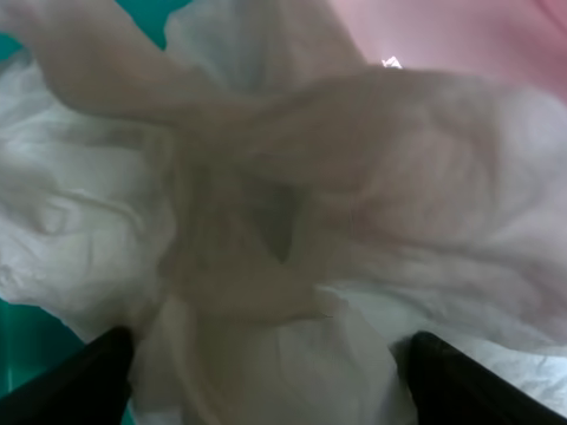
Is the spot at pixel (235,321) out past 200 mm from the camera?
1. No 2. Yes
1
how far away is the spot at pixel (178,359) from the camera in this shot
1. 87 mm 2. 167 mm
1
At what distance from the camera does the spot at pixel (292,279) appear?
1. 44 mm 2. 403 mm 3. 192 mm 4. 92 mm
4
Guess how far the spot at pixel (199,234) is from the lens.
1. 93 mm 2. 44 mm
1
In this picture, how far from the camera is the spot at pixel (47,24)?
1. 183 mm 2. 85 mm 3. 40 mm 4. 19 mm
2
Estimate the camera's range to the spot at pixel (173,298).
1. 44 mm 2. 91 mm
2
